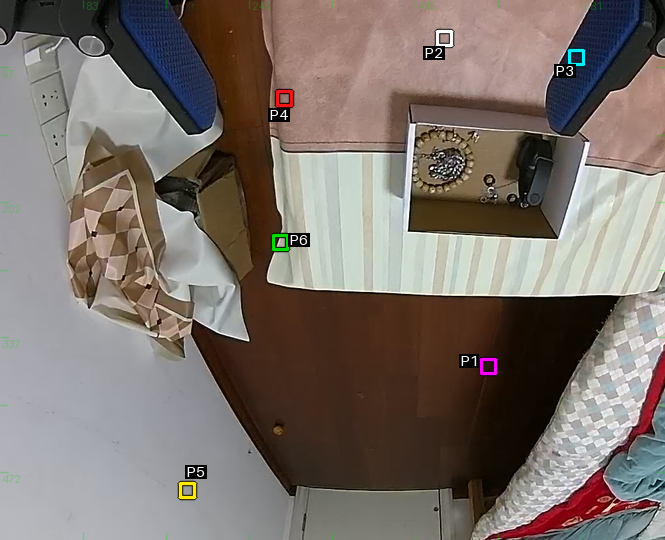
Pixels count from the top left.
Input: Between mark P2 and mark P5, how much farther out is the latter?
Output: around 29.5 inches
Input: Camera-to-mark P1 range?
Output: around 51.0 inches
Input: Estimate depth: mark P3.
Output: around 2.8 inches
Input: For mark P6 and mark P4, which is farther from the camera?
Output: mark P6
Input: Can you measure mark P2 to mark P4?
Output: around 7.1 inches
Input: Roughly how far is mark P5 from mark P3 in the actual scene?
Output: around 54.3 inches
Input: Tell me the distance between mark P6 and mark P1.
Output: around 40.2 inches
